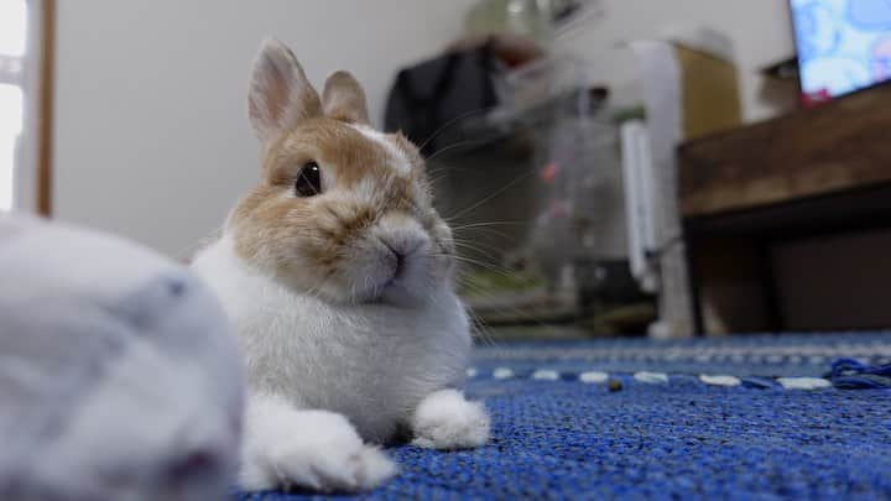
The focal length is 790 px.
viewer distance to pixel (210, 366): 26.2 centimeters
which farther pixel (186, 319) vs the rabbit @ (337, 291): the rabbit @ (337, 291)
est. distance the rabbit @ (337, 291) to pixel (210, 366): 12.2 centimeters
